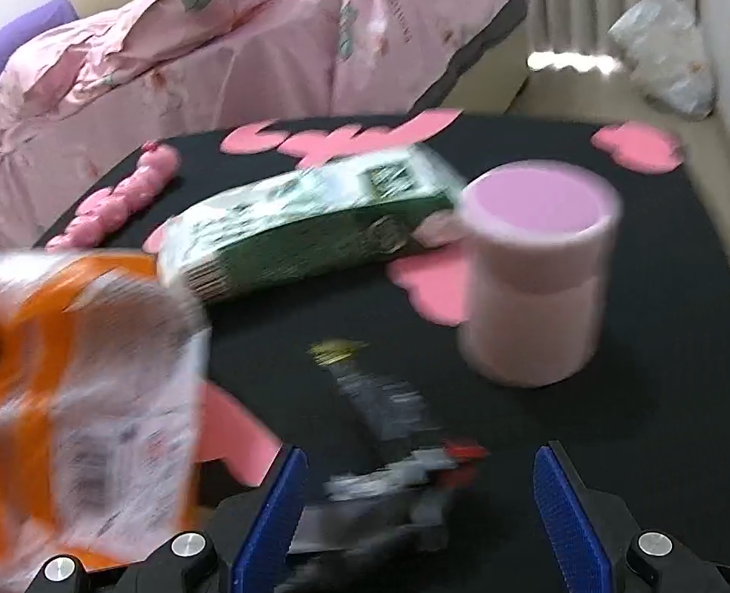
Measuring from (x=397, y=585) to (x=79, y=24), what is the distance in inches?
42.01

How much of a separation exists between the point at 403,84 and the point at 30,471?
26.78 inches

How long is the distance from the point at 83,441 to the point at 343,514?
10.3cm

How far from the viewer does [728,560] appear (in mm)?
94

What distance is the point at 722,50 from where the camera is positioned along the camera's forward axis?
1.045 metres

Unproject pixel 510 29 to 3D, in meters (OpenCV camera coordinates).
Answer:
(0.422, -0.840, 1.233)

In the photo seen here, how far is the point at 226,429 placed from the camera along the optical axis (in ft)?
0.574

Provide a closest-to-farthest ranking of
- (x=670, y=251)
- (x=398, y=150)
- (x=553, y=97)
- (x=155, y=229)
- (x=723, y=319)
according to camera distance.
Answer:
1. (x=723, y=319)
2. (x=670, y=251)
3. (x=398, y=150)
4. (x=155, y=229)
5. (x=553, y=97)

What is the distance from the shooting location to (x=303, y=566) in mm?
115

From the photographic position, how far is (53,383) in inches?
5.86

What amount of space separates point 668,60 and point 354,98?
1.307 m

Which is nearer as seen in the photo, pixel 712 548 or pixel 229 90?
pixel 712 548

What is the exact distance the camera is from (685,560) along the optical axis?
0.186ft

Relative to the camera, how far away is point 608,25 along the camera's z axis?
160.1 centimetres

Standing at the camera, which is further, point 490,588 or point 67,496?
point 67,496

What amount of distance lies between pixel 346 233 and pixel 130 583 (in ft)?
0.580

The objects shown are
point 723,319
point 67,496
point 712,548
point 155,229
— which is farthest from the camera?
point 155,229

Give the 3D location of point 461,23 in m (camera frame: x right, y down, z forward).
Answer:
(0.187, -0.589, 0.865)

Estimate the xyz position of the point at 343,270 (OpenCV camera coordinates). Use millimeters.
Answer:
(-11, -13, 233)

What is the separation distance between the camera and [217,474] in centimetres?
16.1

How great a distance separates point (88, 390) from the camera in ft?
0.496

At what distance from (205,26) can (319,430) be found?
0.491 metres

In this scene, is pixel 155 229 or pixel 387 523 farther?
pixel 155 229
